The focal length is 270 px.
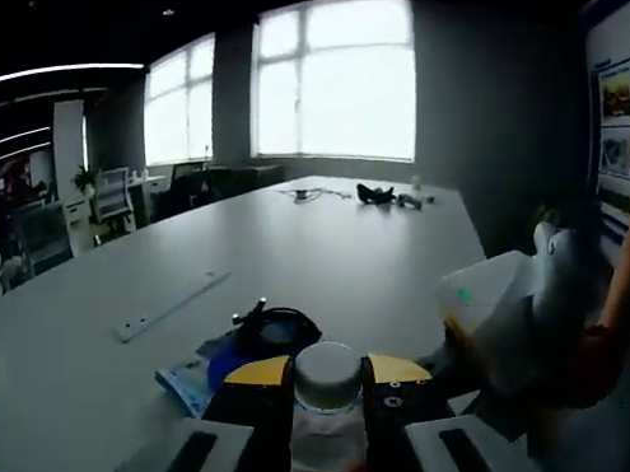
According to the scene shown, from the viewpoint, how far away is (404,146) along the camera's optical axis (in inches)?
88.29

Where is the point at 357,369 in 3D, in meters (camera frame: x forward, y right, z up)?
(0.106, 0.018, -0.058)

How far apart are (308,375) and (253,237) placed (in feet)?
2.34

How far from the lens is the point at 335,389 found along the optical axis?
101 mm

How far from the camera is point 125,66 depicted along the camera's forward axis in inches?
109.05

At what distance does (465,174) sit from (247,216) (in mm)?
1892

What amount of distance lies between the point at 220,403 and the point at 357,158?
8.153ft

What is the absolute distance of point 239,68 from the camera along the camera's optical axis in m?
2.58

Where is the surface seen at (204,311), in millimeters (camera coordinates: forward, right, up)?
(435, -196, -131)

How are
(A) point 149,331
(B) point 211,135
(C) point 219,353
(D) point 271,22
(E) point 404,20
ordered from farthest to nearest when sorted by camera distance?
(B) point 211,135 > (D) point 271,22 > (E) point 404,20 > (A) point 149,331 > (C) point 219,353

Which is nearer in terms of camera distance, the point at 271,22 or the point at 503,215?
the point at 503,215

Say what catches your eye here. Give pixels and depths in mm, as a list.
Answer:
- cap [327,369]: 107 mm
- table [306,248]: 708 mm

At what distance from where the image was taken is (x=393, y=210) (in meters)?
1.09

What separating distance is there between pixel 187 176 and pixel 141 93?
8.245ft

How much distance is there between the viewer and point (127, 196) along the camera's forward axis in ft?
8.57

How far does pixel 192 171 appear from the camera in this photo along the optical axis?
2707mm

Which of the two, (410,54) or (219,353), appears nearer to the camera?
(219,353)

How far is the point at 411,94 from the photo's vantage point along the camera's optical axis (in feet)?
6.72
